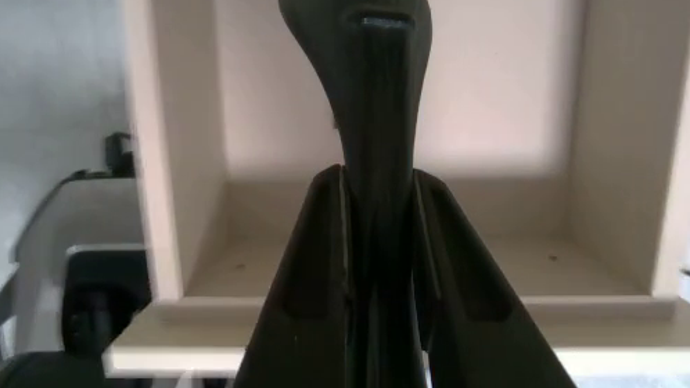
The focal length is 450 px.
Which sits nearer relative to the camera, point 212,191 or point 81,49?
point 212,191

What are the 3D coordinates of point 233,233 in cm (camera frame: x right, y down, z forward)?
(-10.7, 3.8, 43.7)

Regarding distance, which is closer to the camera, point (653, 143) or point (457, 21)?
point (653, 143)

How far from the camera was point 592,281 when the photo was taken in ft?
1.112

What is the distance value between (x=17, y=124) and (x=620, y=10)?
101.7cm

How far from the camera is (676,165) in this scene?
0.290 m

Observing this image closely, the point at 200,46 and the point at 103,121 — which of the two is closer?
the point at 200,46

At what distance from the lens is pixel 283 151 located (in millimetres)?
435

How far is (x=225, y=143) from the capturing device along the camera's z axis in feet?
1.405

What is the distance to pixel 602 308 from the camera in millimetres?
310

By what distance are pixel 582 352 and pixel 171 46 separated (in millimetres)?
331

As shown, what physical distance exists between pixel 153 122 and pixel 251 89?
14.7 cm

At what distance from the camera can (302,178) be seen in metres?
0.438

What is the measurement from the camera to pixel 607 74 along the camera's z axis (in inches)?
14.50

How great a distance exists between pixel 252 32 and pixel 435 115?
0.607 feet

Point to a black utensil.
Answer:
[354, 29]

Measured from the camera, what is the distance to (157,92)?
287mm

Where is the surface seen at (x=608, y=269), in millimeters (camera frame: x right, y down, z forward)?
(210, 60, 359)
